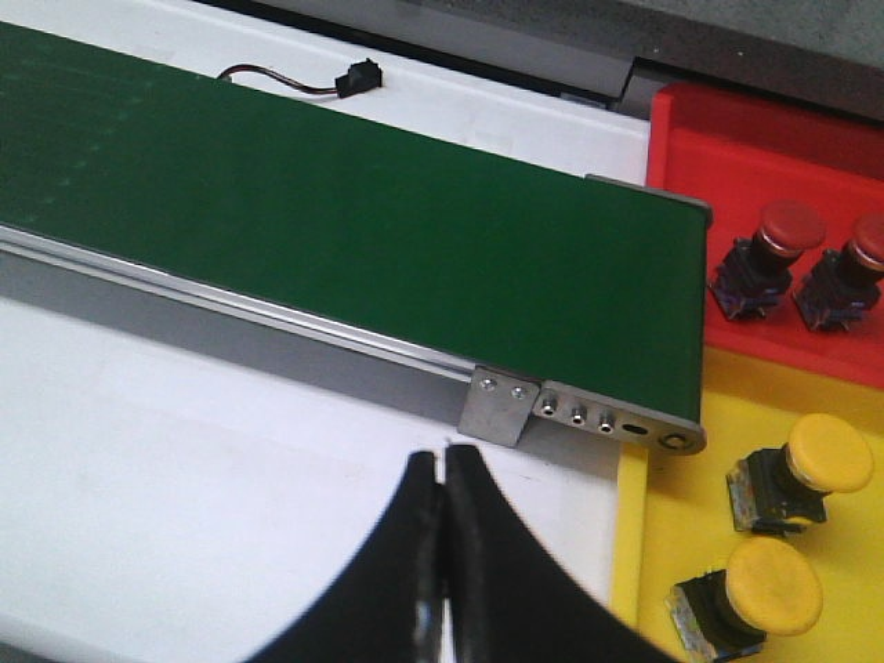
Question: Along the gripper's forward direction, how far do the fingertips have left to the yellow button at pixel (x=830, y=456) in inches? A rough figure will do. Reply in plain English.
Answer: Around 7 inches to go.

Question: What is the projected distance from the fingertips to the long green conveyor belt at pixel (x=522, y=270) along the approach direction in inches? A rough figure will do. Reply in plain English.
Answer: Something like 10 inches.

Question: I need to center on the long green conveyor belt. Shift left or right? Reply in plain English.
Answer: That's right.

Question: How much approach distance remains between the fingertips and the yellow tray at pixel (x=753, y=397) in inches? A rough figure will do. Reply in plain English.
Answer: It's 11 inches.

